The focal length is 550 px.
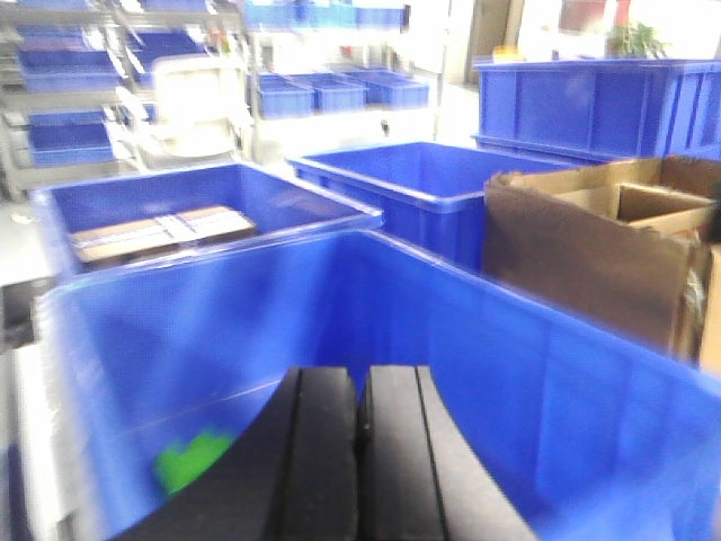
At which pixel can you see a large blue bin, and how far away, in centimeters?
(541, 384), 42.4 centimeters

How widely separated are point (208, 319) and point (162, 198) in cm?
48.5

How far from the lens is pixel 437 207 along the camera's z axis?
0.667m

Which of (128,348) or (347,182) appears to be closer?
(128,348)

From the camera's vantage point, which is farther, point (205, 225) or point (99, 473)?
point (205, 225)

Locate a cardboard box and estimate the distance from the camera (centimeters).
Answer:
[608,248], 56.2 centimeters

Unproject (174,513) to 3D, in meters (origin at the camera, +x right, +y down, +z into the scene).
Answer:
(-0.021, 0.033, 0.069)

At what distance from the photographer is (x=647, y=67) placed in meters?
0.955

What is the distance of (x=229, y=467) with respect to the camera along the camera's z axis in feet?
0.266

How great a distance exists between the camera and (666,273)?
51.6 centimetres

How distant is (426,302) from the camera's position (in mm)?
512

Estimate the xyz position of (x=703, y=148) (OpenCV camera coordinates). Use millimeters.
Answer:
(649, -176, 1031)

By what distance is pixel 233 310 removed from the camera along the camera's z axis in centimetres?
53.3

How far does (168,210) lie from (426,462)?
915 mm

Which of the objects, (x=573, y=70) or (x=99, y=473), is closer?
(x=99, y=473)

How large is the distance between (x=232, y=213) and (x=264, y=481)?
2.689ft

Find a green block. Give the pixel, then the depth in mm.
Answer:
[190,460], 450 mm

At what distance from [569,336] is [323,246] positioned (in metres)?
0.258

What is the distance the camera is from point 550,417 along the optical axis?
42.2cm

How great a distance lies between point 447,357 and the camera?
50.7 centimetres
